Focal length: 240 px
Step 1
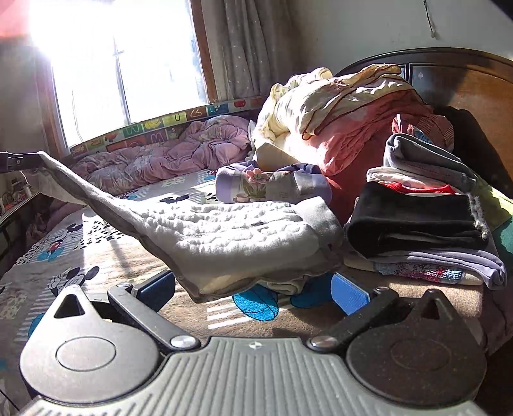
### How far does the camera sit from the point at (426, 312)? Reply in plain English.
The point at (426, 312) sits about 65 millimetres away.

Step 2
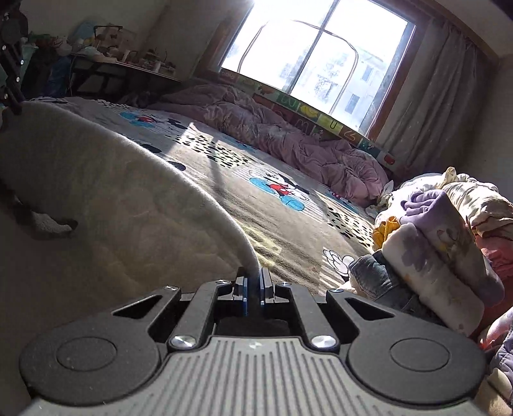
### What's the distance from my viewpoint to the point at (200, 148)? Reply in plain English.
I'd estimate 776 millimetres.

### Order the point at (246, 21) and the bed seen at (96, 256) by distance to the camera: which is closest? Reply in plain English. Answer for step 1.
Looks like the bed seen at (96, 256).

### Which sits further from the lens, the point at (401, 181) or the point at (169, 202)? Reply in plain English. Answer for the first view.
The point at (169, 202) is the more distant one.

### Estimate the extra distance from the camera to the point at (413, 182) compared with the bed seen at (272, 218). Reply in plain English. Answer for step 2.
About 542 millimetres further away.

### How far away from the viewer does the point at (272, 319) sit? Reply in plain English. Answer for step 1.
The depth is 390 millimetres.

